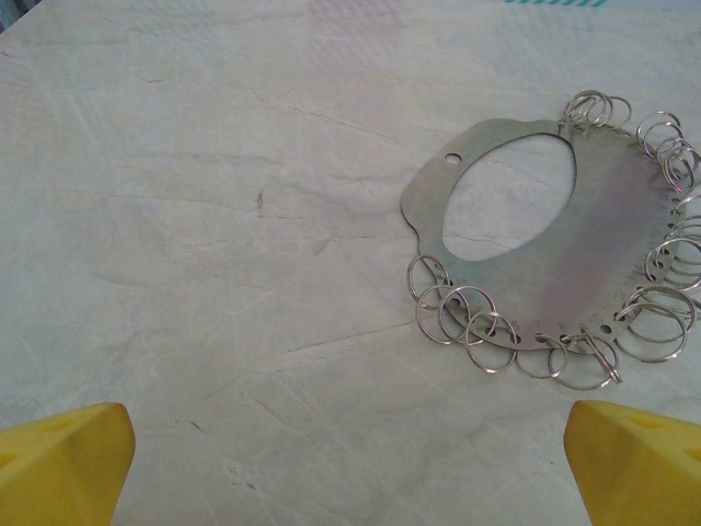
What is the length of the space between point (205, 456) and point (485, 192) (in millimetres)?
172

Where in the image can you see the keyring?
(602, 252)

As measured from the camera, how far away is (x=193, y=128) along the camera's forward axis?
0.805 feet

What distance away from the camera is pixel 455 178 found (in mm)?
224

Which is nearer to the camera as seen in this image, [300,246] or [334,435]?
[334,435]

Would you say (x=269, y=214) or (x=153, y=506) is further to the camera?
(x=269, y=214)

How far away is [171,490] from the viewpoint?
0.433 feet

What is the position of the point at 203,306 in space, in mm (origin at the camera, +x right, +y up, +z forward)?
(-57, -17, 173)

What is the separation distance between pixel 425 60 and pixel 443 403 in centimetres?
24.3

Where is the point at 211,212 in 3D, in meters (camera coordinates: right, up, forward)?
(-0.063, 0.025, 0.205)

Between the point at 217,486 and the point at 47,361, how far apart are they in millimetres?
81

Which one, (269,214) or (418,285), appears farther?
(269,214)

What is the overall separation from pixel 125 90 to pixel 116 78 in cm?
1.8

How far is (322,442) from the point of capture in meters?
0.142

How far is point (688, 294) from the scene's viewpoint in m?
0.183

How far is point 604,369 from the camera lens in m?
0.160

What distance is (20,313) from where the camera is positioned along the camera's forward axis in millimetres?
169

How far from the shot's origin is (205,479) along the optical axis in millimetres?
134
